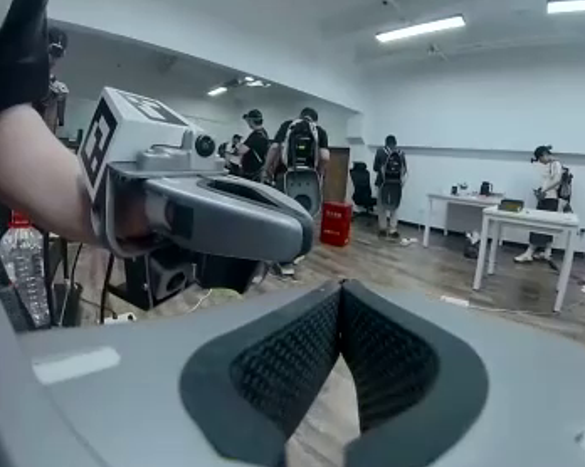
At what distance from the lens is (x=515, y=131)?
272.2cm

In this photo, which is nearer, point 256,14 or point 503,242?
point 256,14

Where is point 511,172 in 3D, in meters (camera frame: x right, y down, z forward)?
(3.385, -0.762, 2.968)

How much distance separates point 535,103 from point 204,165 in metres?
4.57

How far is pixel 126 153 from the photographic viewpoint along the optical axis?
16.9 centimetres

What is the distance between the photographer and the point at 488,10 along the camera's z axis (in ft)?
6.21

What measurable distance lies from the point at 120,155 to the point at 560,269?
3925mm

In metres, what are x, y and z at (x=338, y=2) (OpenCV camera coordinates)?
(0.548, -3.341, 2.674)

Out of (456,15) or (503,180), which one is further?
(503,180)

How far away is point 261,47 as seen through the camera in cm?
293.8

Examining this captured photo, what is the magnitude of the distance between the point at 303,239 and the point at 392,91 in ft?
16.92

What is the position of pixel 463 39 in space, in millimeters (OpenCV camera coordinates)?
(2669, -2979, 2630)

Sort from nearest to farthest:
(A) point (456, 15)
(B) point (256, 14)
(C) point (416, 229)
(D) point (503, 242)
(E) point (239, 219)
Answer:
(E) point (239, 219)
(A) point (456, 15)
(B) point (256, 14)
(D) point (503, 242)
(C) point (416, 229)

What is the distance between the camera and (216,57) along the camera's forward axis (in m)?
2.65

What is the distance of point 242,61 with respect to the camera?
9.414 ft

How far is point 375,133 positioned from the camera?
461.4cm

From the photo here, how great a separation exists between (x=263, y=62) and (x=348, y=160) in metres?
2.88

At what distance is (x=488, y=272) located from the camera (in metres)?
2.41

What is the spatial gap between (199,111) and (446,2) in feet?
22.54

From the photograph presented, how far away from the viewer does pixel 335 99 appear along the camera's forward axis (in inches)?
160.47

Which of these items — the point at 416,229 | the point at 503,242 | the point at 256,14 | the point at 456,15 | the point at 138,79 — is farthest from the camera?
the point at 138,79

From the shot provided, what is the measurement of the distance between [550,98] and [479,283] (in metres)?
3.07

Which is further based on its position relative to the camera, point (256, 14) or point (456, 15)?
point (256, 14)
